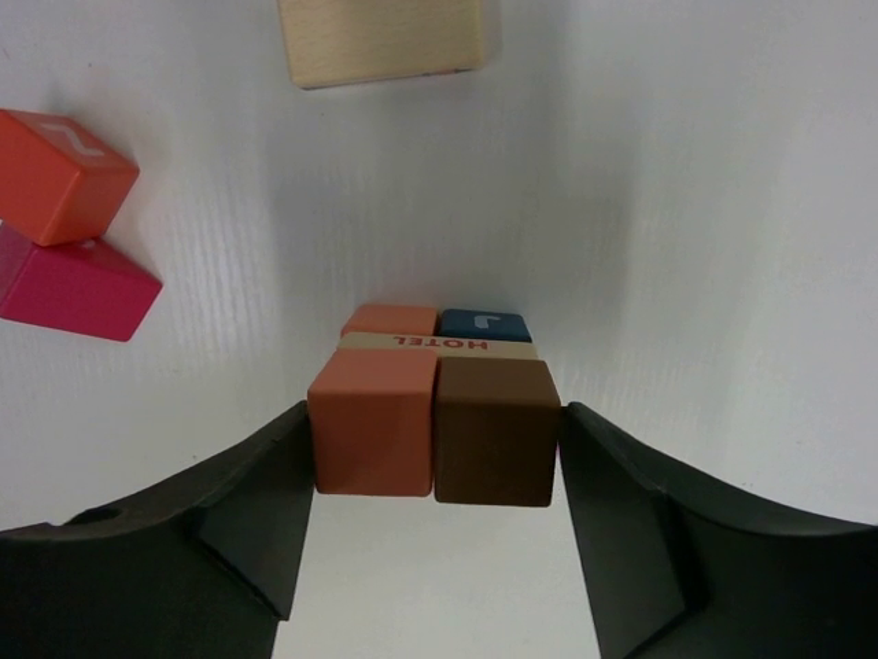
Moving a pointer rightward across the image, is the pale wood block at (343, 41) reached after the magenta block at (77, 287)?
Yes
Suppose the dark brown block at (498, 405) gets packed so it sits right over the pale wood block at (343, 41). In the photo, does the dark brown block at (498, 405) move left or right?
Left
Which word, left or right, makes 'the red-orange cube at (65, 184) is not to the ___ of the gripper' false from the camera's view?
Left
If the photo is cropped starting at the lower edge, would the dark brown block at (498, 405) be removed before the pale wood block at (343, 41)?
Yes
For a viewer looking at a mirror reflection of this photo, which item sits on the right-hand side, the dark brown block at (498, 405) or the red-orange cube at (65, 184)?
The red-orange cube
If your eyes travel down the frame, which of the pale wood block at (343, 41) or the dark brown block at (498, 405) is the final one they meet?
The dark brown block
